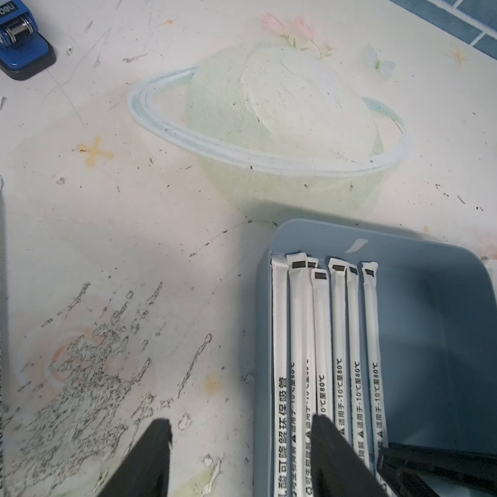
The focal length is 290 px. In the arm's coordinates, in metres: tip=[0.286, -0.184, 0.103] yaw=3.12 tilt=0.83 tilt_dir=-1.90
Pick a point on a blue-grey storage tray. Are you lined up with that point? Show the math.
Blue-grey storage tray: at (438, 339)
Spot straight below the gripper: (192, 390)
Error right in the image: about 0.203 m
Error up in the image: about 0.030 m
Image right, in the arm's axes = (cos(yaw), sin(yaw)) = (cos(3.12), sin(3.12)) = (-1.000, 0.022)
Image up, in the arm's axes = (-sin(yaw), cos(yaw)) = (-0.022, -1.000)
Move = error right * image right + error up * image up = 0.203 * (-1.000, 0.022) + 0.030 * (-0.022, -1.000) = (-0.204, -0.026) m
New position = tip + move = (0.286, -0.184) + (-0.204, -0.026) = (0.082, -0.210) m
Distance to move = sqrt((-0.204)^2 + (-0.026)^2) = 0.206 m
Lined up (within 0.02 m)? 0.206 >= 0.02, so no
